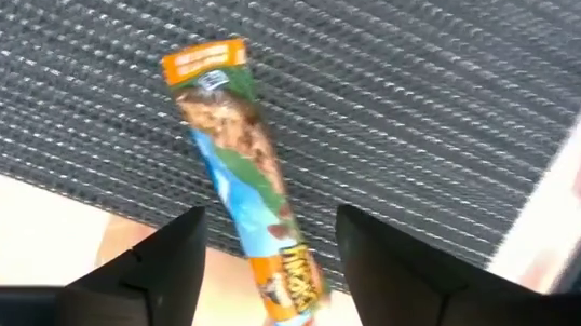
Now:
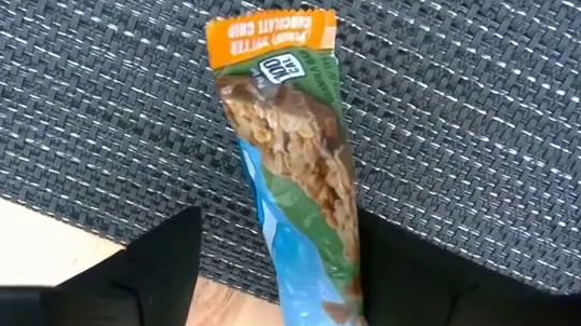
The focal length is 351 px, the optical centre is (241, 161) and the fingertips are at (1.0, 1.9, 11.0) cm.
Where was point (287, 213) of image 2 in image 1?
[234, 173]
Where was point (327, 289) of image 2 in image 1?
[268, 217]
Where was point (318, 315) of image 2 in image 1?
[265, 238]
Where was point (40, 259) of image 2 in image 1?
[47, 228]
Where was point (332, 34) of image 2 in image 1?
[241, 54]
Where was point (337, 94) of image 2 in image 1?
[252, 91]
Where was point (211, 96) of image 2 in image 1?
[170, 99]
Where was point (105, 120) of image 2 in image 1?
[94, 118]
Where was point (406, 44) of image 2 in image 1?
[303, 61]
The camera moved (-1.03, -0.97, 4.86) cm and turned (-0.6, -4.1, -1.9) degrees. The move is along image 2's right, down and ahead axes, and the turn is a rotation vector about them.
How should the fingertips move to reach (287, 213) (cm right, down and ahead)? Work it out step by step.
Same point in image 1: (234, 173)
Lens distortion: small
With the camera's turn undone = (234, 173) rotated by (0.6, 4.1, 1.9) degrees = (259, 170)
Parallax in y = 170 - 213 = -43 px
Pixels from centre = 170 - 161 = 9 px
Depth = (focal length * move down - pixels from centre * move ahead) / parallax = (351 * (-0.97) - 9 * 4.86) / (-43) = (-340.47 - 43.74) / (-43) = -384.21 / (-43) = 8.9 cm
Right of the camera = (x - centre x) * depth / focal length = (287 - 241) * 8.9 / 351 = 1.2 cm
Down from the camera = (y - centre y) * depth / focal length = (213 - 161) * 8.9 / 351 = 1.3 cm
Offset = (right, down, depth) - fingertips = (1.2, 1.3, 8.9) - (1.0, 1.9, 11.0) = (0.2, -0.6, -2.1) cm
Is that point where the fingertips would close? maybe
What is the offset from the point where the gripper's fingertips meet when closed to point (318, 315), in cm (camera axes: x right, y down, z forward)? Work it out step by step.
Same point in image 1: (265, 238)
Lens distortion: small
With the camera's turn undone = (265, 238) rotated by (0.6, 4.1, 1.9) degrees = (288, 236)
Parallax in y = 236 - 315 = -79 px
Pixels from centre = 236 - 161 = 75 px
Depth = (focal length * move down - pixels from centre * move ahead) / parallax = (351 * (-0.97) - 75 * 4.86) / (-79) = (-340.47 - 364.5) / (-79) = -704.97 / (-79) = 8.9 cm
Right of the camera = (x - centre x) * depth / focal length = (318 - 241) * 8.9 / 351 = 2.0 cm
Down from the camera = (y - centre y) * depth / focal length = (315 - 161) * 8.9 / 351 = 3.9 cm
Offset = (right, down, depth) - fingertips = (2.0, 3.9, 8.9) - (1.0, 1.9, 11.0) = (1.0, 2.0, -2.1) cm
Is that point where the fingertips would close? maybe
